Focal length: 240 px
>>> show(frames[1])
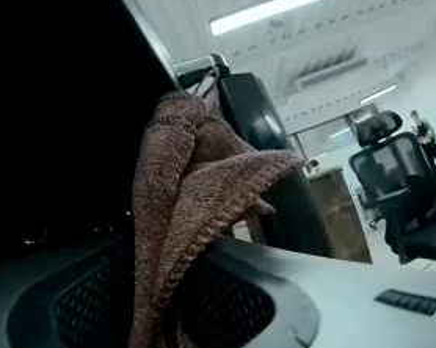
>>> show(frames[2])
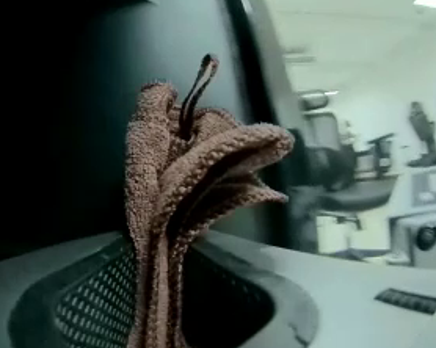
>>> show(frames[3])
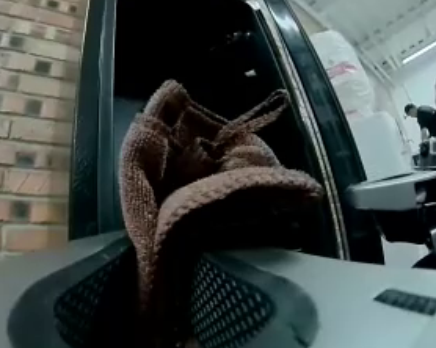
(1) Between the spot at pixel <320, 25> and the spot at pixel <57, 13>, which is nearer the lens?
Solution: the spot at pixel <57, 13>
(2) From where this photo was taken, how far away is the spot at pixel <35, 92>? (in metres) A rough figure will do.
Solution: 0.4 m
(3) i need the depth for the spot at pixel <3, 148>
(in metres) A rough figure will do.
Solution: 0.4 m
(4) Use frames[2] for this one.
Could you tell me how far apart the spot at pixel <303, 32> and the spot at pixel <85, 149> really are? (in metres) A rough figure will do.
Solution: 3.9 m
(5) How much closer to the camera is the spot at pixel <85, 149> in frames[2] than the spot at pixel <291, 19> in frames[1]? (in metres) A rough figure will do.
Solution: 2.3 m
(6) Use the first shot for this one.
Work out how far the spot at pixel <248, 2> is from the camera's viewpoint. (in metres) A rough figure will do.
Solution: 2.0 m
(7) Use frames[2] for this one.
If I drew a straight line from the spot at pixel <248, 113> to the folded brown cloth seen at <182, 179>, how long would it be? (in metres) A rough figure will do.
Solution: 0.1 m
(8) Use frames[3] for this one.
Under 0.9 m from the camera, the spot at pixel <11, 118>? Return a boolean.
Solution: true
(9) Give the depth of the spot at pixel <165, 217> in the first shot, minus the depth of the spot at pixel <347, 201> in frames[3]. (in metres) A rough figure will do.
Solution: -0.3 m
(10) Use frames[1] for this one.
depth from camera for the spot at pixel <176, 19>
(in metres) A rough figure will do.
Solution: 2.0 m
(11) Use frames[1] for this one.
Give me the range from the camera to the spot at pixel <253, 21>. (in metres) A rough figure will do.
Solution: 1.9 m
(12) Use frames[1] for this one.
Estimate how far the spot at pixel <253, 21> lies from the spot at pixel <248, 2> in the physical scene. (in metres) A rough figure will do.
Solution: 0.3 m
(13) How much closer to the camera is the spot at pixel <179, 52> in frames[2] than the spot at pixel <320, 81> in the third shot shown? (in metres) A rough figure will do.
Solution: 0.2 m
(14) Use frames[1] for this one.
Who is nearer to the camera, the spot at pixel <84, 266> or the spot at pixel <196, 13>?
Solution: the spot at pixel <84, 266>
